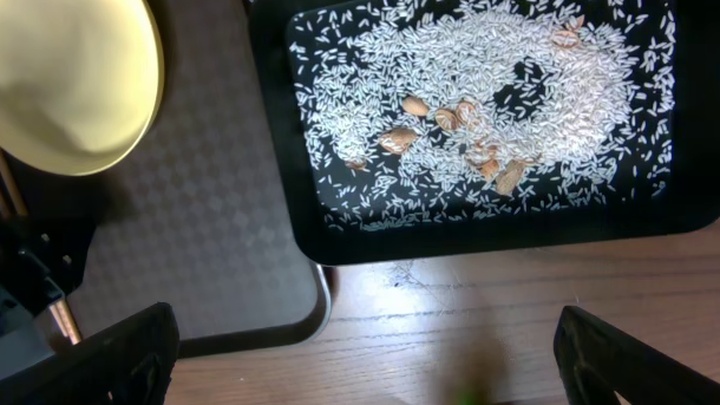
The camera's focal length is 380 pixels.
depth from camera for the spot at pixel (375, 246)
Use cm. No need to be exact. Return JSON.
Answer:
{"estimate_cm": 29}
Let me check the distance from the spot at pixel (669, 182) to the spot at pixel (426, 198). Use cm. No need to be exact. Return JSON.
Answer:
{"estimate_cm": 16}
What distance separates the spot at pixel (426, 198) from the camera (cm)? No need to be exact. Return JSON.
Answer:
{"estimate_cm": 29}
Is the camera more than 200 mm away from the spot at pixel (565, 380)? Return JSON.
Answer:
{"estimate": false}
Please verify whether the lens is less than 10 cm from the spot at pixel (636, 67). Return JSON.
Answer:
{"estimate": false}
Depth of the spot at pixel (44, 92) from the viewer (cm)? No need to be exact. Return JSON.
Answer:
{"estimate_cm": 31}
